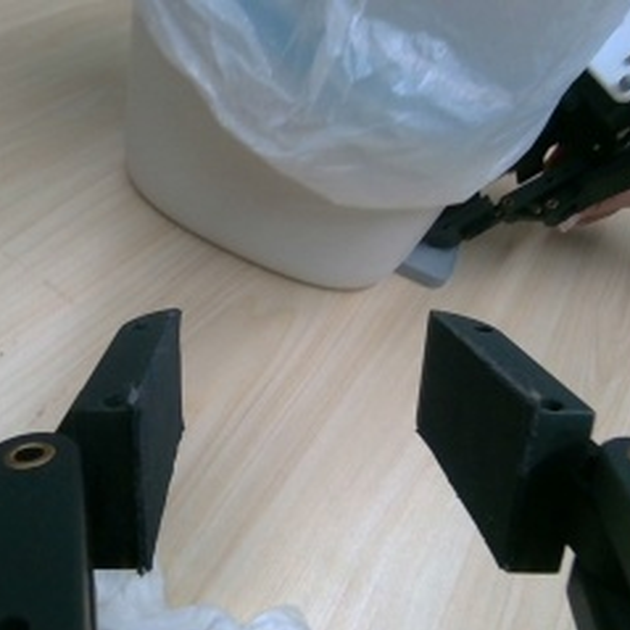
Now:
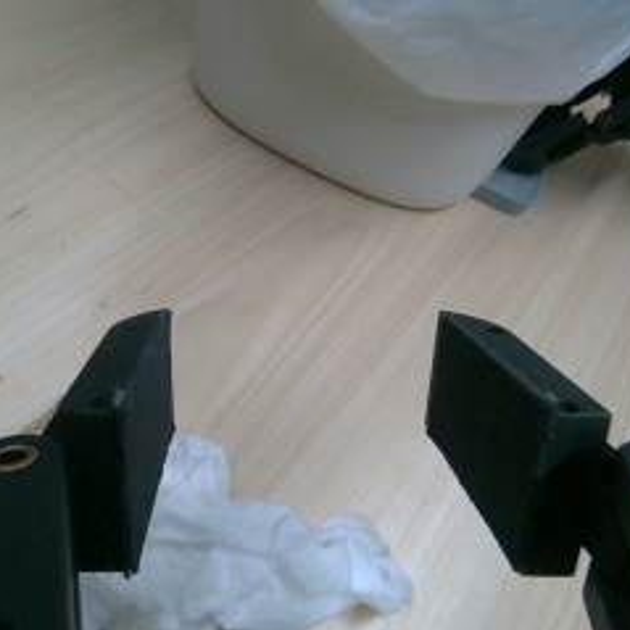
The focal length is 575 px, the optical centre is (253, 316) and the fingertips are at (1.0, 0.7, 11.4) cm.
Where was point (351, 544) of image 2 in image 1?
out of view
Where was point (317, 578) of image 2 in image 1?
out of view
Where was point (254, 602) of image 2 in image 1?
out of view
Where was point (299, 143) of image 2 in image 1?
[230, 233]
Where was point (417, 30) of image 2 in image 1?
[321, 160]
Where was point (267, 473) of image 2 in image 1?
[201, 572]
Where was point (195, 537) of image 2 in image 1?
out of view
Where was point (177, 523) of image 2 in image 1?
out of view
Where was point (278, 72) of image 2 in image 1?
[204, 174]
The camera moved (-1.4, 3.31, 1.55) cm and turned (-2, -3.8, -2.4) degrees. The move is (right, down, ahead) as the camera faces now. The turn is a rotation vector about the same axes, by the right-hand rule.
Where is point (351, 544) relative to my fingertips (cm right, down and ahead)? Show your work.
Match in image 1: out of view, so can't triangulate
Depth by eye ≈ 19.0 cm
Right of the camera = (x - centre x) * depth / focal length = (351 - 253) * 19.0 / 575 = 3.2 cm
Down from the camera = (y - centre y) * depth / focal length = (544 - 316) * 19.0 / 575 = 7.5 cm
From the fingertips = (right, down, depth) - fingertips = (3.2, 7.5, 19.0) - (1.0, 0.7, 11.4) = (2.2, 6.8, 7.6) cm
Is that point where the fingertips would close? no
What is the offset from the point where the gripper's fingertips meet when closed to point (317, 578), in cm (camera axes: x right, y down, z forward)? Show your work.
Match in image 1: out of view, so can't triangulate
Depth by eye ≈ 17.3 cm
Right of the camera = (x - centre x) * depth / focal length = (317 - 253) * 17.3 / 575 = 1.9 cm
Down from the camera = (y - centre y) * depth / focal length = (578 - 316) * 17.3 / 575 = 7.9 cm
From the fingertips = (right, down, depth) - fingertips = (1.9, 7.9, 17.3) - (1.0, 0.7, 11.4) = (0.9, 7.2, 5.9) cm
Is that point where the fingertips would close? no
